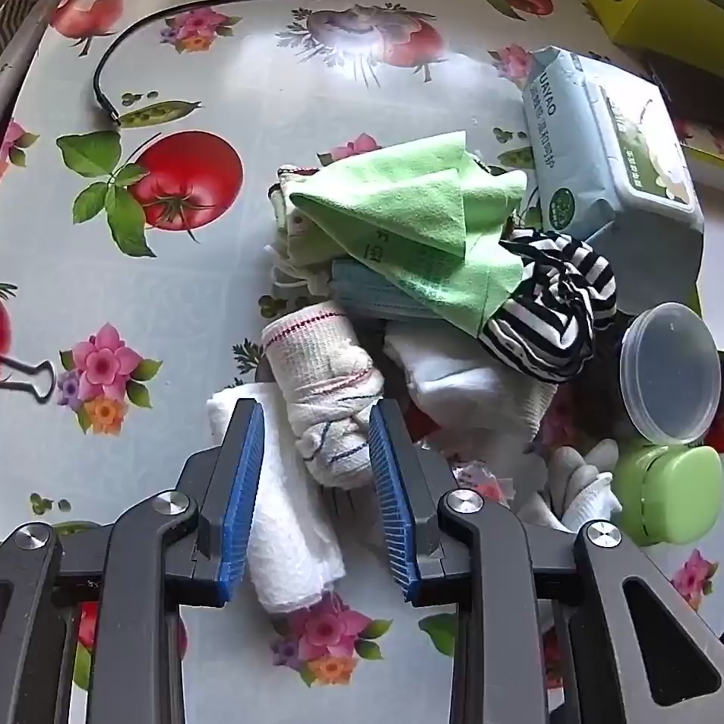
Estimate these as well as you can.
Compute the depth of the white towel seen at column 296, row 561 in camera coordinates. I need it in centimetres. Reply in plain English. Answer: The white towel seen at column 296, row 561 lies at roughly 17.6 cm from the camera.
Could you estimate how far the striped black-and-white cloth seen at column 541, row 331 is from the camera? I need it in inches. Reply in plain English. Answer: From the lens, the striped black-and-white cloth seen at column 541, row 331 is about 6.5 in away.
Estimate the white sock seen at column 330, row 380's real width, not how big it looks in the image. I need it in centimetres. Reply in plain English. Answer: The physical width of the white sock seen at column 330, row 380 comes out to 4.3 cm.
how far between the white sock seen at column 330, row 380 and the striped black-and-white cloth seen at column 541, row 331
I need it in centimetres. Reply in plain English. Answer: The direct distance between the white sock seen at column 330, row 380 and the striped black-and-white cloth seen at column 541, row 331 works out to 8.6 cm.
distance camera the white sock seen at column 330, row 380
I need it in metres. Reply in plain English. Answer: The distance from the camera to the white sock seen at column 330, row 380 is 0.188 m.
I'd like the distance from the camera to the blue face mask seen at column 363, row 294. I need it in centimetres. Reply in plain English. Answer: The blue face mask seen at column 363, row 294 appears at a camera distance of 21.3 cm.
